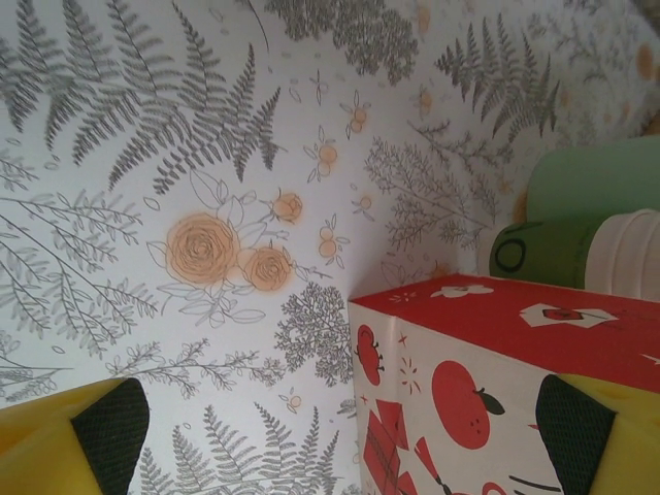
please estimate depth for the coffee cup at 561,253
(Unit: m) Format: JSON

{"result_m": 0.266}

How far back from the lens is the spot at pixel 138,301? (Unit: m) Format: JSON

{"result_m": 0.212}

need distance the coffee cup at 561,253 to the spot at pixel 266,207
(Unit: m) Format: JSON

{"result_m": 0.196}

Say whether the spot at pixel 228,385 is located less than 0.6 meters from the camera that shot this. Format: JSON

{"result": true}

depth of the spot at pixel 425,245
(Unit: m) Format: JSON

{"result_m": 0.310}

Please estimate how far the spot at pixel 228,385 lies from the spot at pixel 138,301. (Unit: m) Format: JSON

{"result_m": 0.073}

Does the gap between the lens and the spot at pixel 579,474 exceed 0.04 meters? Format: JSON

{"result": true}

Not the pixel distance, the real one: how far is the spot at pixel 425,245 from the spot at pixel 579,474? (Unit: m) Format: JSON

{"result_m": 0.236}

